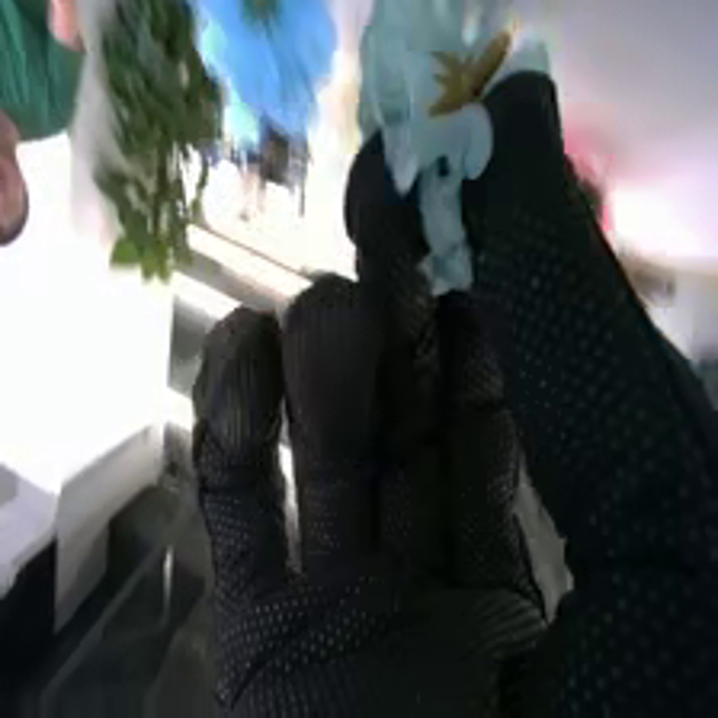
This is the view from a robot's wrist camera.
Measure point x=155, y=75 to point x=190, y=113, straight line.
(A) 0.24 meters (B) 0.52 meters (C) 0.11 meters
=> (A) 0.24 meters
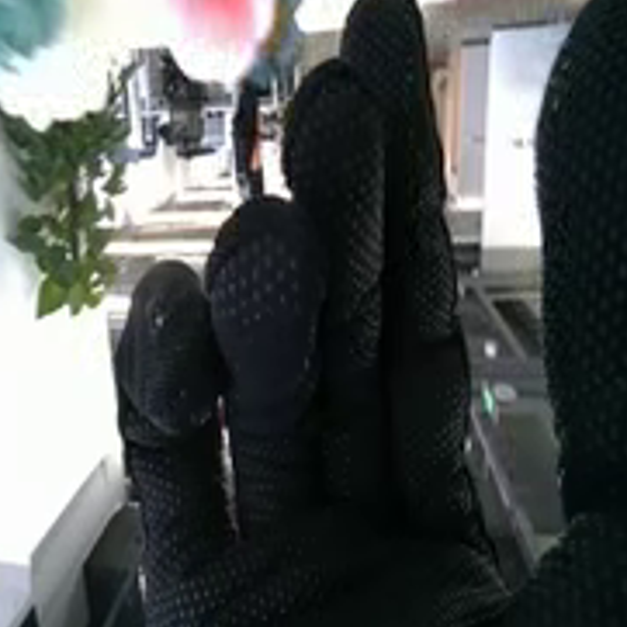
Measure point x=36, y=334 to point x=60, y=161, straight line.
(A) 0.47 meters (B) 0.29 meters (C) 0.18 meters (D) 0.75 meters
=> (D) 0.75 meters
